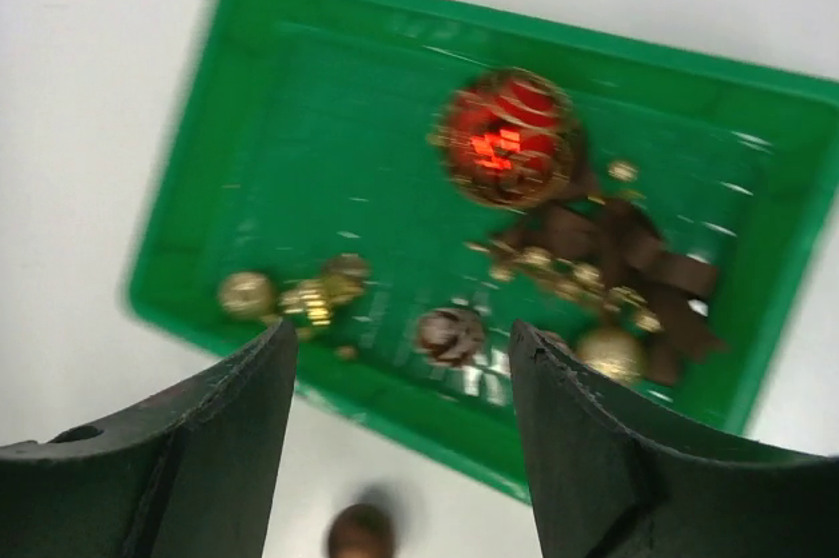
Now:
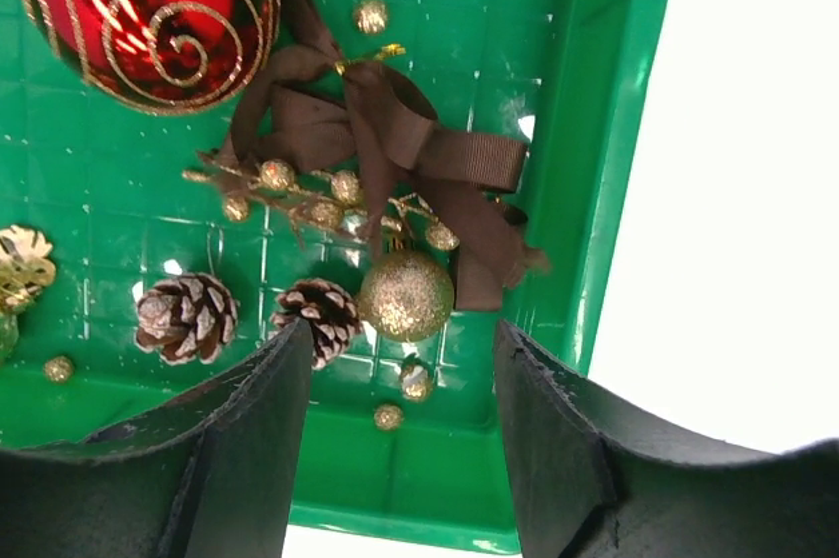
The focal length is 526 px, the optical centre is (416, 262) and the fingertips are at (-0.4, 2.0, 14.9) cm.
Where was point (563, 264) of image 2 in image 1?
[735, 353]
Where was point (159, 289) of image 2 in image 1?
[438, 313]
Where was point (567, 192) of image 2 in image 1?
[745, 305]
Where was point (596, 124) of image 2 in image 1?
[775, 264]
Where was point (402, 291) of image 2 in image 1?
[608, 351]
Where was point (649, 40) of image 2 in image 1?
[818, 218]
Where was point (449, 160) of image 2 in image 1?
[664, 270]
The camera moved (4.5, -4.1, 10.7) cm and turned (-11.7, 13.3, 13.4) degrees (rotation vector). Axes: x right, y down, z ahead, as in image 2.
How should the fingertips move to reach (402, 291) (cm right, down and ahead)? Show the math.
In image 1: (608, 351)
Lens distortion: small
Without the rotation = (608, 351) rotated by (11.7, -13.3, -13.4) degrees = (480, 211)
Shift in y = 211 - 291 = -80 px
Pixels from centre = 211 - 262 = -51 px
Depth = (focal length * move down - pixels from centre * move ahead) / shift = (526 * (-4.1) - (-51) * 10.7) / (-80) = (-2156.6 - (-545.7)) / (-80) = -1610.9 / (-80) = 20.1 cm
Right of the camera = (x - centre x) * depth / focal length = (402 - 416) * 20.1 / 526 = -0.5 cm
Down from the camera = (y - centre y) * depth / focal length = (291 - 262) * 20.1 / 526 = 1.1 cm
Offset = (right, down, depth) - fingertips = (-0.5, 1.1, 20.1) - (-0.4, 2.0, 14.9) = (-0.1, -0.9, 5.2) cm
Would closing now pinch that exact spot? no
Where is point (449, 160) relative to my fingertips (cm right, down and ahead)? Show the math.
In image 1: (664, 270)
Lens distortion: small
Without the rotation = (664, 270) rotated by (11.7, -13.3, -13.4) degrees = (516, 124)
Shift in x = 516 - 449 = 67 px
Pixels from centre = 516 - 416 = 100 px
Depth = (focal length * move right - pixels from centre * move ahead) / shift = (526 * 4.5 - 100 * 10.7) / 67 = (2367 - 1070) / 67 = 1297 / 67 = 19.4 cm
Right of the camera = (x - centre x) * depth / focal length = (449 - 416) * 19.4 / 526 = 1.2 cm
Down from the camera = (y - centre y) * depth / focal length = (160 - 262) * 19.4 / 526 = -3.8 cm
Offset = (right, down, depth) - fingertips = (1.2, -3.8, 19.4) - (-0.4, 2.0, 14.9) = (1.6, -5.8, 4.5) cm
Would closing now pinch that exact spot? no
